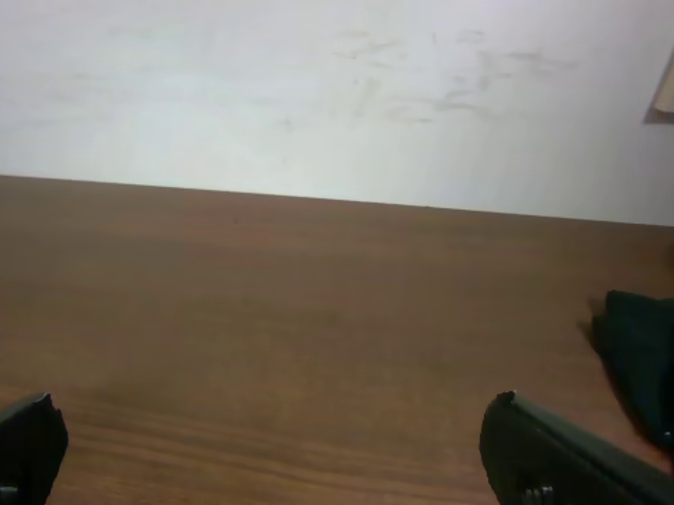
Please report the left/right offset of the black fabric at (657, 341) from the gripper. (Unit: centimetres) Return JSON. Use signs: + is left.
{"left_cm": -28.6}
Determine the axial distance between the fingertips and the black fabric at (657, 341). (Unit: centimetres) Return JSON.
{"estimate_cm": 20.7}
